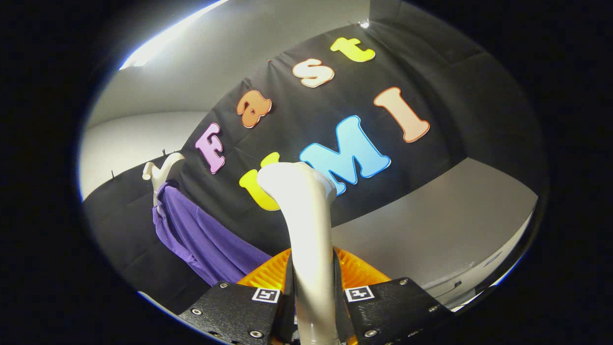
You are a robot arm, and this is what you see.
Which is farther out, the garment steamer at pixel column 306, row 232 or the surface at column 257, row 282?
The garment steamer at pixel column 306, row 232
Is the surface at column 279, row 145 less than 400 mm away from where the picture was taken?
No
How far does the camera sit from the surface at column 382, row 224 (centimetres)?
34.0 cm
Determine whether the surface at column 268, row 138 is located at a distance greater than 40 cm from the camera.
Yes
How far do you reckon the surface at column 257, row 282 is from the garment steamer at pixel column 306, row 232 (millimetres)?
56 mm
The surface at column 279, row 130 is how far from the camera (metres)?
0.795 m
